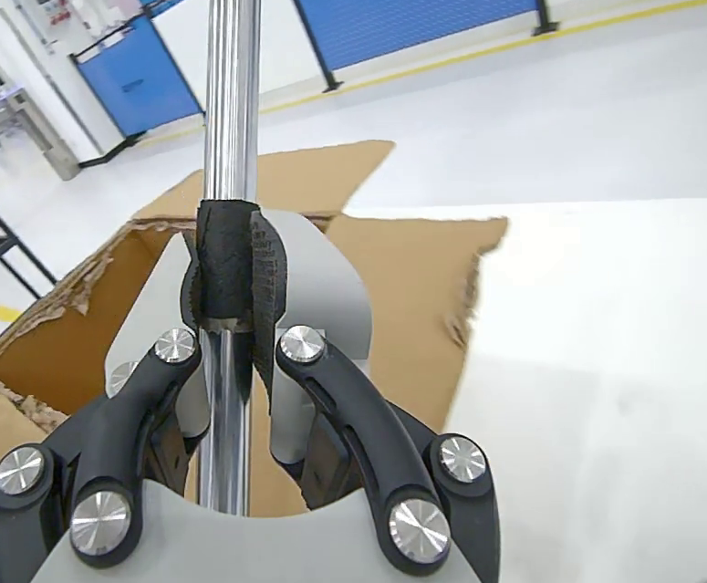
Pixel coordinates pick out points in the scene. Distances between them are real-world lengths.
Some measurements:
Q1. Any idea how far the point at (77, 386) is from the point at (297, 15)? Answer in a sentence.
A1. A straight line from the point at (77, 386) to the point at (297, 15) would be 125.1 inches long.

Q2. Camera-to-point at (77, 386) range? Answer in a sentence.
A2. Along the camera's viewing axis, the point at (77, 386) is 17.5 inches out.

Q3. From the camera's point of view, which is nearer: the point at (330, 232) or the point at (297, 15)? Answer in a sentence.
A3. Comparing the point at (330, 232) with the point at (297, 15), the nearer to the camera is the point at (330, 232).

